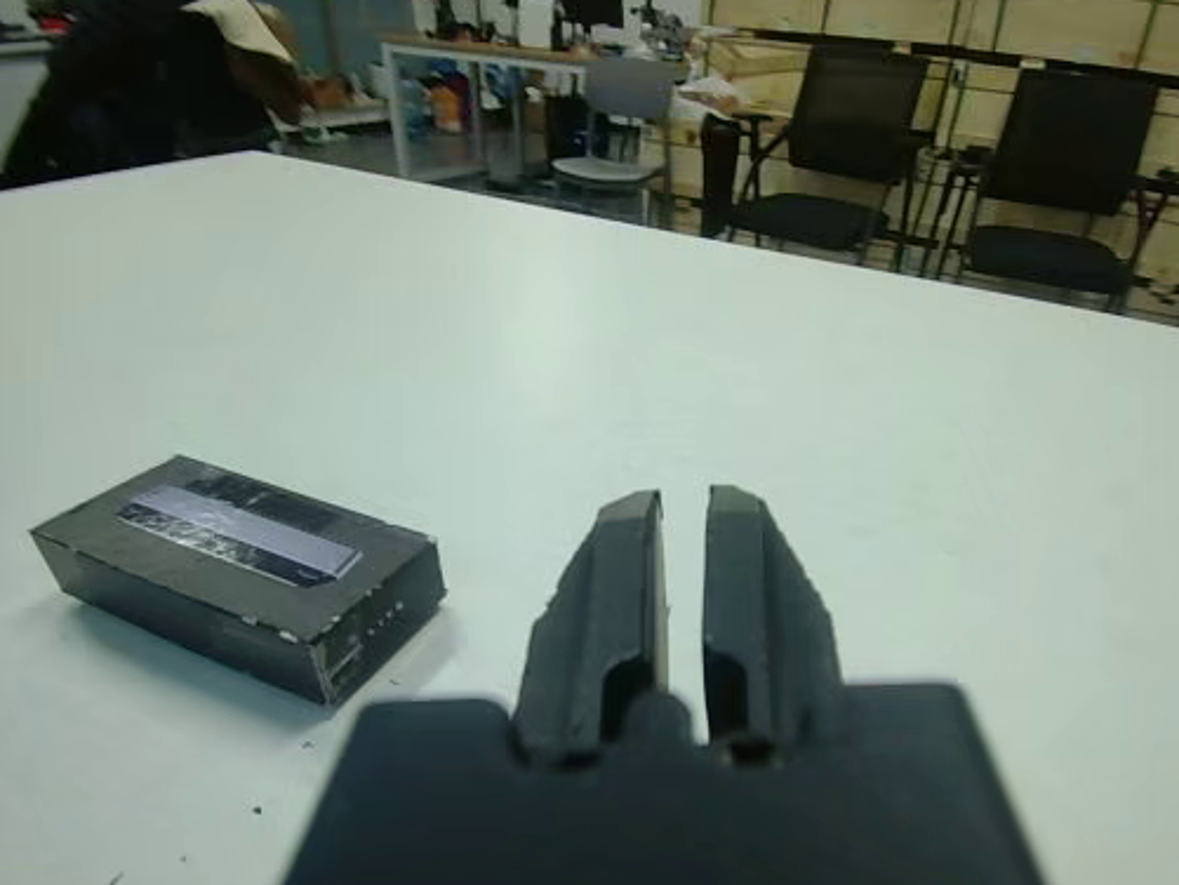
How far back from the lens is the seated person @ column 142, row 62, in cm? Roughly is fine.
176 centimeters.
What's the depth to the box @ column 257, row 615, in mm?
198 millimeters.
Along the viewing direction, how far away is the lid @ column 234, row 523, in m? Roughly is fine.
0.23 meters.
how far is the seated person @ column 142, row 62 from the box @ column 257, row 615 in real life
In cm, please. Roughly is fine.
236 centimeters.
